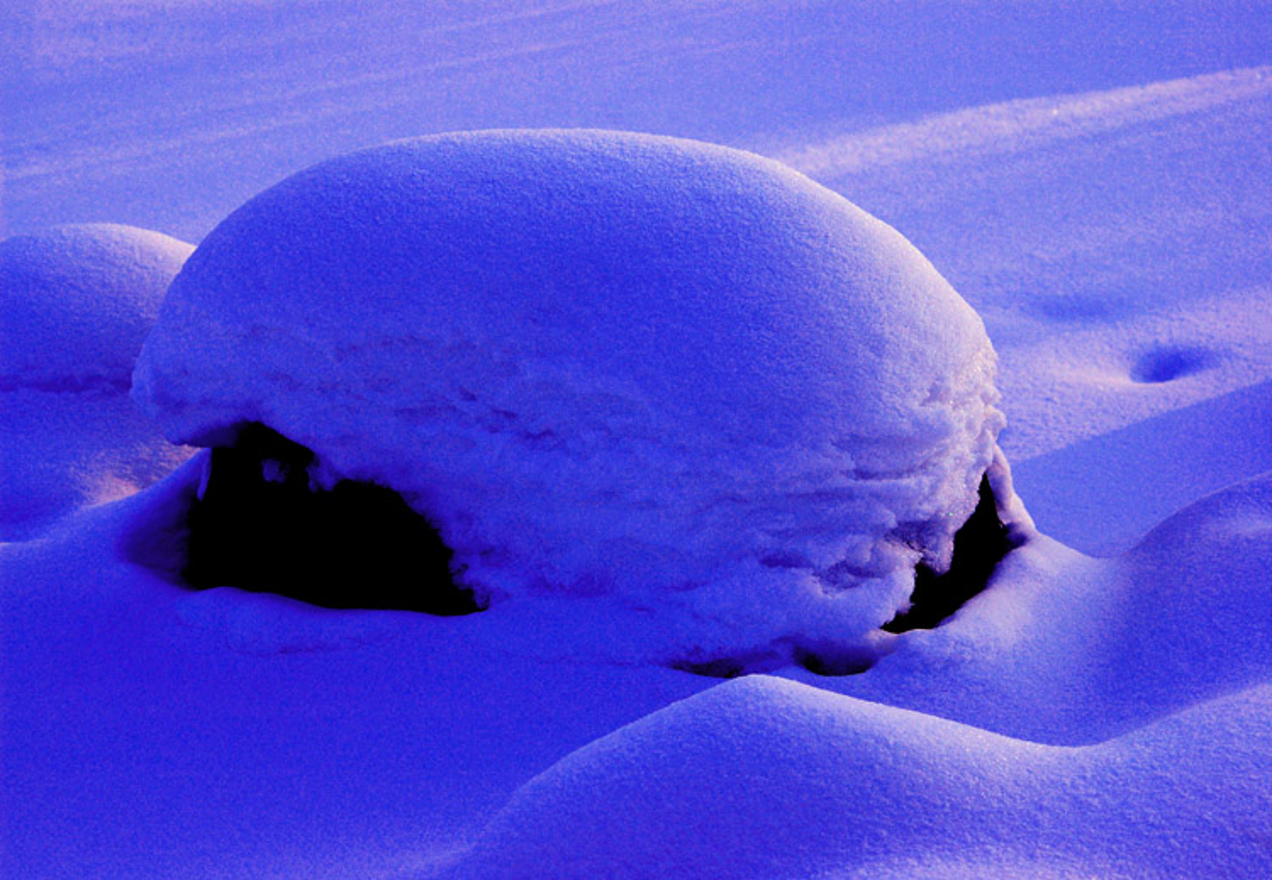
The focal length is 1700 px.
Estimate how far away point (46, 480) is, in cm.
299.0
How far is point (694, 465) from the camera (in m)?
2.266
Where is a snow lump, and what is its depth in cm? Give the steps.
Pixel: (602, 382)
Opposite edges: (182, 273), (1003, 484)
Apparent size = sqrt((1003 - 182)^2 + (484 - 273)^2) = 848 px
True size ≈ 118.0 cm
Depth = focal length * true size / apparent size = 1700 * 118.0 / 848 = 236.6 cm
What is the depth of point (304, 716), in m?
2.289
